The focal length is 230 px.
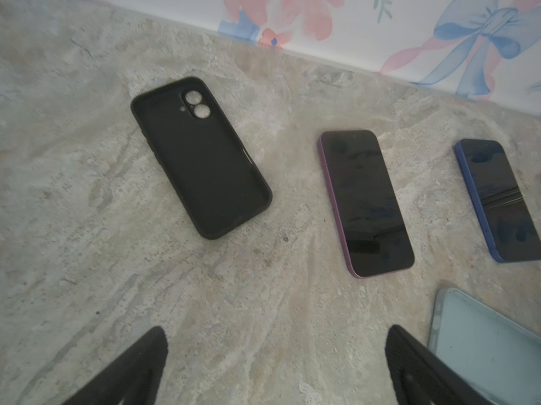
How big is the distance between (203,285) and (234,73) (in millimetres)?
219

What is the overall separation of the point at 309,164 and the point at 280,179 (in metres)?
0.037

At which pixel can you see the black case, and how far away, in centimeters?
[199, 158], 21.6 centimeters

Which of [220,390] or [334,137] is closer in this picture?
[220,390]

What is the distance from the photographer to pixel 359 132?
0.255 metres

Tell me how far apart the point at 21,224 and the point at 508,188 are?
49.6 cm

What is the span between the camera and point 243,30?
0.301m

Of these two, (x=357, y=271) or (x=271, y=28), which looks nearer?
(x=357, y=271)

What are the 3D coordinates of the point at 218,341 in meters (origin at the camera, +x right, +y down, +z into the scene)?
(-0.039, 0.100, 0.173)

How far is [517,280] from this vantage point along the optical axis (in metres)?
0.242

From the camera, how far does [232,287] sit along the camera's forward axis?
188mm

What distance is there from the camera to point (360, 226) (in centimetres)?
21.9

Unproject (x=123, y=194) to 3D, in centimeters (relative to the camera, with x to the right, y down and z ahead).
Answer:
(-12.6, -0.6, 19.9)

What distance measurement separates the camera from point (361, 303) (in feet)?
0.663

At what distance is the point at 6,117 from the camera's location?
0.204 meters

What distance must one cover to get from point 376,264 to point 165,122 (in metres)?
0.237

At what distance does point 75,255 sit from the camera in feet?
0.581

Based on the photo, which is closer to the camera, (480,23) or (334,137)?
(334,137)
